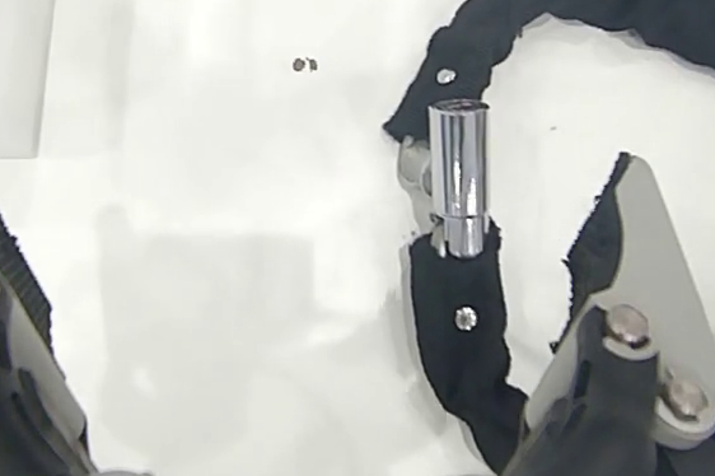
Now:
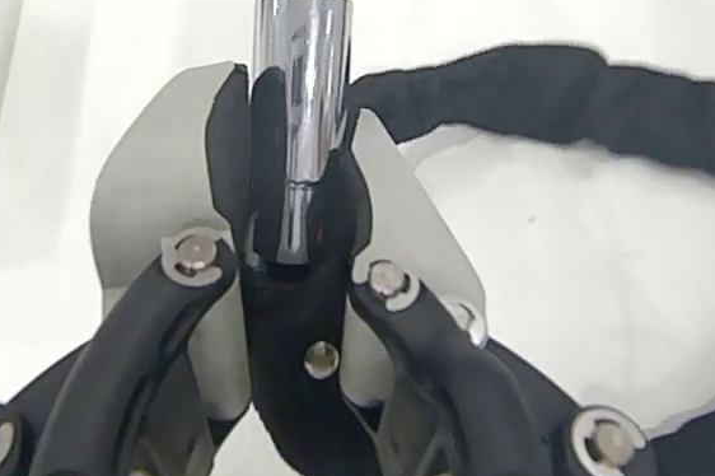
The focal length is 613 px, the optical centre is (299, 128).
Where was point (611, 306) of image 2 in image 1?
hidden
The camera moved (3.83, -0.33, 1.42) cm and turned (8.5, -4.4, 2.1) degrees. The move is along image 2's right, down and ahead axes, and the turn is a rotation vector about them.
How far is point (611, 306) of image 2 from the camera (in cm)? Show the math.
In image 1: hidden, so can't triangulate
Estimated depth ≈ 18.7 cm
